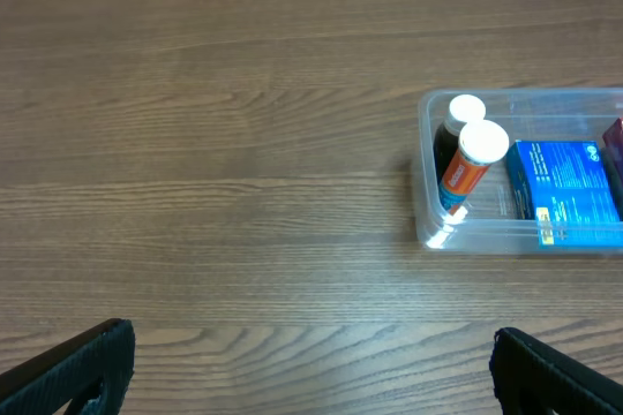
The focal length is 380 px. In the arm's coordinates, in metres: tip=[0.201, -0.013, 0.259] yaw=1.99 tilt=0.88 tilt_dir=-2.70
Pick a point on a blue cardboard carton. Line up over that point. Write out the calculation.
Blue cardboard carton: pixel (555, 167)
Spot straight below the gripper: (317, 366)
Offset right in the image ≈ 0.237 m
Offset up in the image ≈ 0.183 m
Image right, in the arm's axes = (cos(yaw), sin(yaw)) = (cos(1.99), sin(1.99)) = (-0.407, 0.913)
Image up, in the arm's axes = (-sin(yaw), cos(yaw)) = (-0.913, -0.407)
Move = offset right * image right + offset up * image up = 0.237 * (-0.407, 0.913) + 0.183 * (-0.913, -0.407) = (-0.264, 0.142) m
New position = tip + move = (0.201, -0.013) + (-0.264, 0.142) = (-0.063, 0.129) m
Length of the move = sqrt((-0.264)^2 + 0.142^2) = 0.300 m
Lined up already (within 0.02 m)? 0.300 >= 0.02, so no
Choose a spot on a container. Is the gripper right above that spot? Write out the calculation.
Container: pixel (560, 114)
Spot straight below the gripper: (317, 366)
Offset right in the image ≈ 0.228 m
Offset up in the image ≈ 0.218 m
Image right, in the arm's axes = (cos(yaw), sin(yaw)) = (cos(1.99), sin(1.99)) = (-0.407, 0.913)
Image up, in the arm's axes = (-sin(yaw), cos(yaw)) = (-0.913, -0.407)
Move = offset right * image right + offset up * image up = 0.228 * (-0.407, 0.913) + 0.218 * (-0.913, -0.407) = (-0.292, 0.119) m
New position = tip + move = (0.201, -0.013) + (-0.292, 0.119) = (-0.091, 0.106) m
Length of the move = sqrt((-0.292)^2 + 0.119^2) = 0.315 m
Lined up (within 0.02 m)? 0.315 >= 0.02, so no
